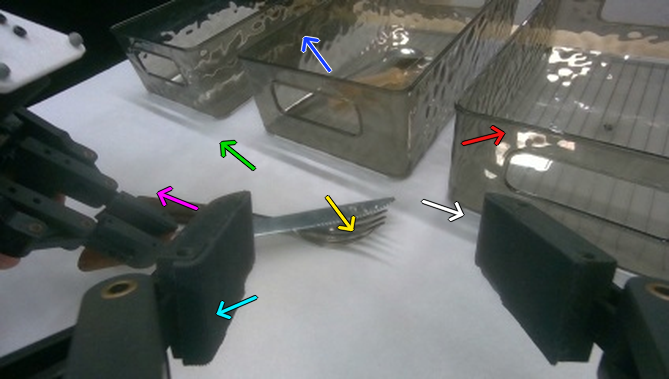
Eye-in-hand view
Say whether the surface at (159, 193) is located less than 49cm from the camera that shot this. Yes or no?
Yes
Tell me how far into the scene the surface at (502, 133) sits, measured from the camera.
17.8cm
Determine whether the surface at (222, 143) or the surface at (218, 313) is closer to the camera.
The surface at (218, 313)
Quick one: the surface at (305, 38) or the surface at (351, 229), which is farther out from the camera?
The surface at (305, 38)
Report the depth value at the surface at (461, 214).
23.1cm
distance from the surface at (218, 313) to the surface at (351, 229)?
16.4cm
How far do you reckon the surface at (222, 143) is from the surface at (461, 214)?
22.4cm
